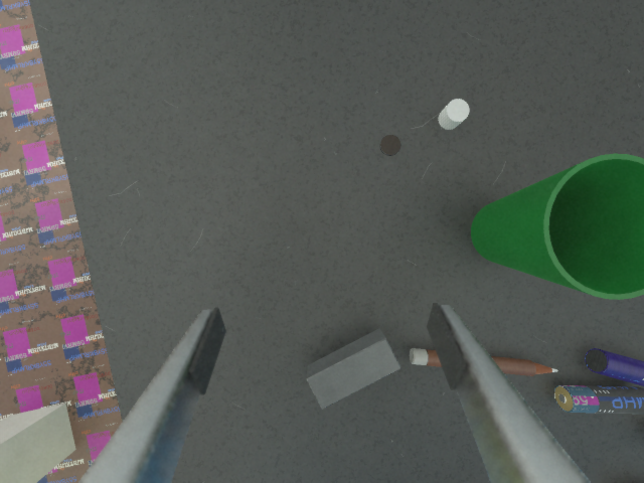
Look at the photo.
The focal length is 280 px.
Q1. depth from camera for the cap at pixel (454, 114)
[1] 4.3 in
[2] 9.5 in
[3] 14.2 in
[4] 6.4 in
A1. [2]

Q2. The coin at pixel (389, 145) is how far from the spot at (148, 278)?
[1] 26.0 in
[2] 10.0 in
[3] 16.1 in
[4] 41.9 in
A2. [2]

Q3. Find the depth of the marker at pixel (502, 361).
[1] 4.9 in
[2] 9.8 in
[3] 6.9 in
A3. [2]

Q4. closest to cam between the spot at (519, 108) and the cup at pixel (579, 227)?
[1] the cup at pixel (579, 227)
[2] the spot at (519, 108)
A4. [1]

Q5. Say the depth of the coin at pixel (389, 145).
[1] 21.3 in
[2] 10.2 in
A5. [2]

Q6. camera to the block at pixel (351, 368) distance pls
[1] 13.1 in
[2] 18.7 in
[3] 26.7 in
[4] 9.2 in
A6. [4]

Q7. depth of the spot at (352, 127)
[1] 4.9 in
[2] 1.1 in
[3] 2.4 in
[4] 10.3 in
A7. [4]

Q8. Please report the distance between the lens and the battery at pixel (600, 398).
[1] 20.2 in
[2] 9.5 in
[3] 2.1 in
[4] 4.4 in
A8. [2]

